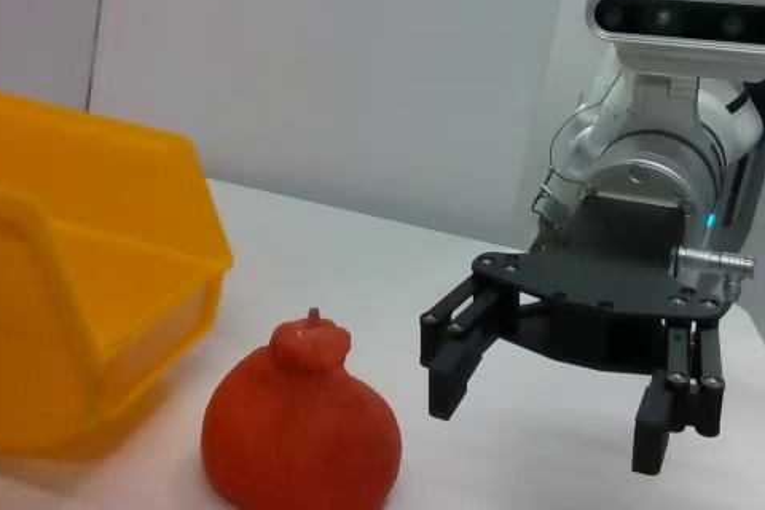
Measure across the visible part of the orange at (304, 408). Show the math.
Physical span ≈ 7.9 cm
Edge pixels: (206, 408), (391, 408)
Apparent span = 391 - 206 = 185 px
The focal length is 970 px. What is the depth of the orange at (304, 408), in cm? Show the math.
Distance = focal length × physical span / apparent span = 970 × 7.9 / 185 = 41.4 cm
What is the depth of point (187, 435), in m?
0.46
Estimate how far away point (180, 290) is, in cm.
47.0
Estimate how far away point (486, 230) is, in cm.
89.6
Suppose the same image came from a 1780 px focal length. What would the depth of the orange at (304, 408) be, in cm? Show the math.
Distance = focal length × physical span / apparent span = 1780 × 7.9 / 185 = 76.0 cm
